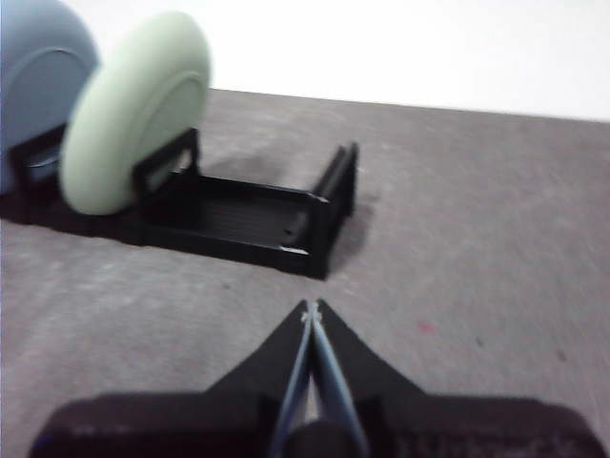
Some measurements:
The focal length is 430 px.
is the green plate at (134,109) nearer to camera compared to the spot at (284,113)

Yes.

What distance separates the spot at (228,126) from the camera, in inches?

I'd say 25.9 inches.

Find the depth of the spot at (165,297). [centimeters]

About 34.0 centimeters from the camera.

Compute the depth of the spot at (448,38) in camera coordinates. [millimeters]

I'd say 688 millimeters.

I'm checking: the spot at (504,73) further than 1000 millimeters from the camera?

No.

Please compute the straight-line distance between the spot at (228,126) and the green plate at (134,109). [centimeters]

approx 34.3 centimeters

